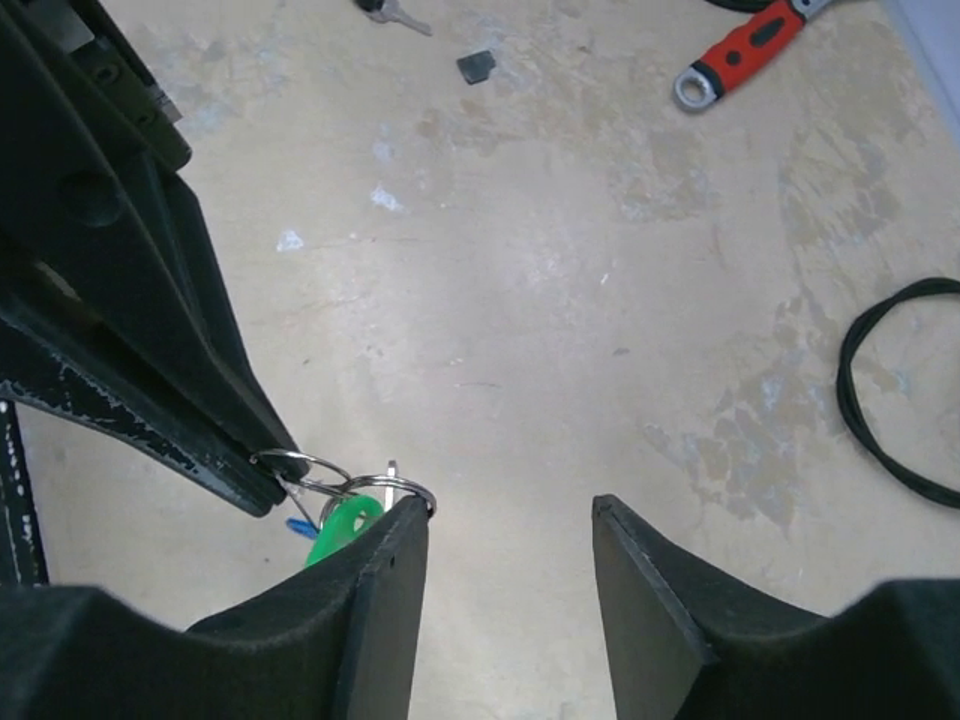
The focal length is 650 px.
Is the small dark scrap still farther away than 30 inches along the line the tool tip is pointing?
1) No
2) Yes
1)
